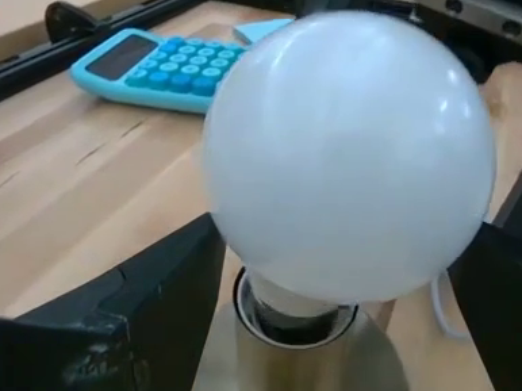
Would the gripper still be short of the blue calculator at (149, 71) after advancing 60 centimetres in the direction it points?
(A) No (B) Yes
(A)
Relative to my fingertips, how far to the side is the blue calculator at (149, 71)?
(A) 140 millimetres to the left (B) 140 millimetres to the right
(A)
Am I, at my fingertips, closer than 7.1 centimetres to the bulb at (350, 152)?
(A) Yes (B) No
(A)
